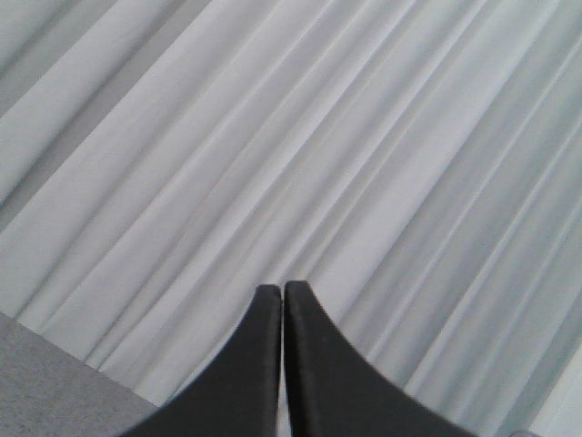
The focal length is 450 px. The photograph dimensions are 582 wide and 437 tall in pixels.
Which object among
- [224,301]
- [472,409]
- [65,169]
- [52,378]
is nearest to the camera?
[52,378]

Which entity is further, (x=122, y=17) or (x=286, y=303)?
(x=122, y=17)

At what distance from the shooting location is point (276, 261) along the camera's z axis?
0.854 meters

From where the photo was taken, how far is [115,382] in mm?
776

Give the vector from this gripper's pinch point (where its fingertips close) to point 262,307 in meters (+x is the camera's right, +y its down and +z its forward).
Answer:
(-0.004, -0.006, -0.021)

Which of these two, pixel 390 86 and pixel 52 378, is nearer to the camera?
pixel 52 378

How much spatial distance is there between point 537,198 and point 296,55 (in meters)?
0.618

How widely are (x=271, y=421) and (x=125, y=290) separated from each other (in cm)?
78.4

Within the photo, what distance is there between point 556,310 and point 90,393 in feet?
3.256

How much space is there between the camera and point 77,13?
2.497 ft

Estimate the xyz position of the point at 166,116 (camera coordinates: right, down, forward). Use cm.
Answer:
(-20.0, -15.1, 80.1)

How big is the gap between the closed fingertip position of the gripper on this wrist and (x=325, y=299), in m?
0.785

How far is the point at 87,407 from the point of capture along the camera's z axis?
25.37 inches

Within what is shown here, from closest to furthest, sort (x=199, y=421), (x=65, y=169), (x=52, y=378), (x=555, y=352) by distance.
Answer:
(x=199, y=421) → (x=52, y=378) → (x=65, y=169) → (x=555, y=352)

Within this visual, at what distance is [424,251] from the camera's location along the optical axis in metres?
0.944

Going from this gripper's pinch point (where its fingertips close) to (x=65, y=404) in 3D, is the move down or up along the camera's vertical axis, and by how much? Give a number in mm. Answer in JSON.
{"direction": "down", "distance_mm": 245}

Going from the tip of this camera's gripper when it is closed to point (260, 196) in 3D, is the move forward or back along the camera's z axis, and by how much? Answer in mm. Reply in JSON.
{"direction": "forward", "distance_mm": 698}

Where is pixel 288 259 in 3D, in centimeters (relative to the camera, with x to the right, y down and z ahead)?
(1.8, 11.2, 84.7)

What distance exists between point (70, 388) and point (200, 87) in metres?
0.532

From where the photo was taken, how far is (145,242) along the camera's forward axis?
785 millimetres

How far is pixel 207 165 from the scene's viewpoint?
0.804m

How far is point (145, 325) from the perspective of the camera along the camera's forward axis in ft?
2.597

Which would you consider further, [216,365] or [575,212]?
[575,212]

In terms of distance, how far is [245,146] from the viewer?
0.846 meters

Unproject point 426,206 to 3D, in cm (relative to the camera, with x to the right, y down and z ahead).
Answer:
(30.9, 1.1, 94.1)

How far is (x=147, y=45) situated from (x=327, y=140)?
0.367 m

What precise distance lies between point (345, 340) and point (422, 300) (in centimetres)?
93.6
